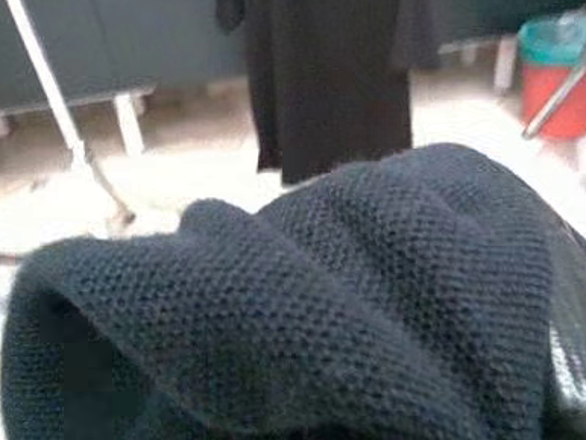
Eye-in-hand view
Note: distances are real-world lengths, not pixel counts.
Pixel 72,149 lies at a distance from pixel 198,216 of about 106.4cm.
Pixel 330,179 has a depth from the camera of 6.9cm.
The distance from the camera to pixel 85,430 is 8.5cm.
As far as I can tell, pixel 49,414 is 8.4cm from the camera.
Pixel 198,216 is at a depth of 7.0cm.
The estimated depth of pixel 72,149 from the camera is 106.5cm.
Going straight from pixel 85,430 to pixel 330,179 covers 4.8cm.
Looking through the camera, pixel 125,286 is about 6.3cm away.
